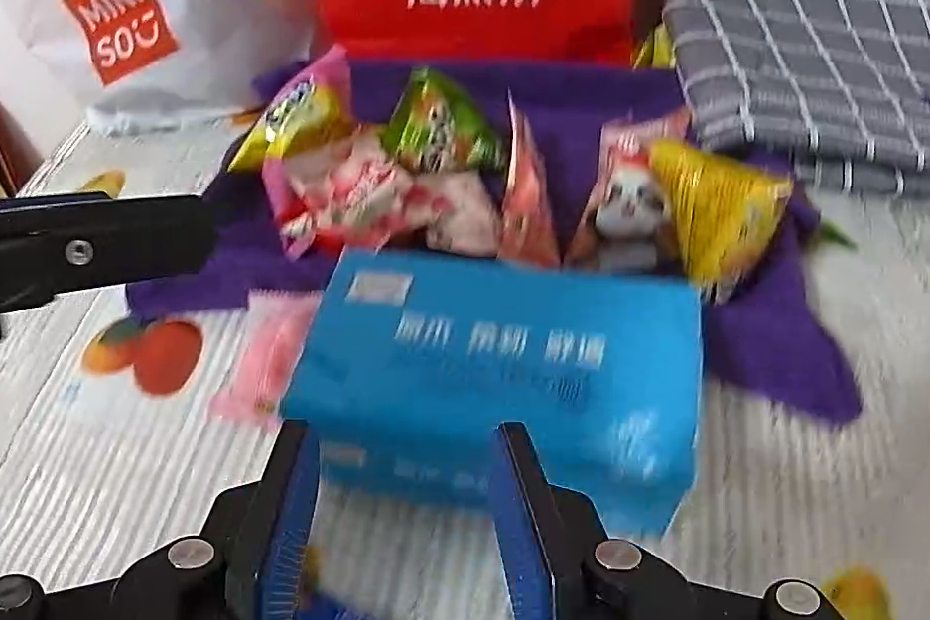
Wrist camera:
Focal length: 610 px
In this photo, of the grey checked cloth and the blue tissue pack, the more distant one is the grey checked cloth.
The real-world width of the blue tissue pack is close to 97 mm.
